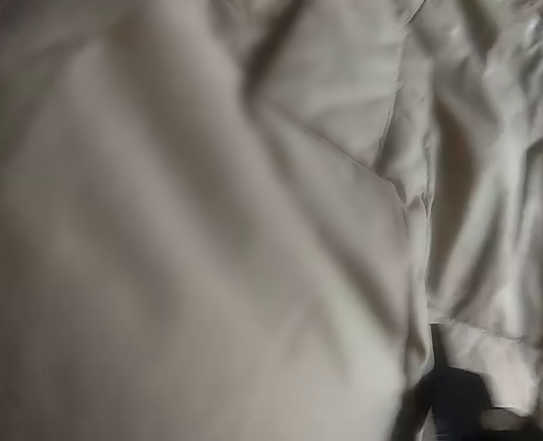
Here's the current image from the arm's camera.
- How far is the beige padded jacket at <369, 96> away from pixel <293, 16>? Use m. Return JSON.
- {"result_m": 0.030}
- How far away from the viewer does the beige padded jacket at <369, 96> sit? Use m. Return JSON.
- {"result_m": 0.114}
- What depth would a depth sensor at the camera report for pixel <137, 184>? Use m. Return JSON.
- {"result_m": 0.086}
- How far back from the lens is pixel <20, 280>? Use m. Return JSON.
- {"result_m": 0.076}
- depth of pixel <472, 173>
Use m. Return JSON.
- {"result_m": 0.126}
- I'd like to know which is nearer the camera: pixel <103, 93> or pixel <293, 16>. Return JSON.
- {"result": "pixel <103, 93>"}
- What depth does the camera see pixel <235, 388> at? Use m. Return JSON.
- {"result_m": 0.091}
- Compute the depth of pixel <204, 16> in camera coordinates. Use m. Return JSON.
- {"result_m": 0.098}
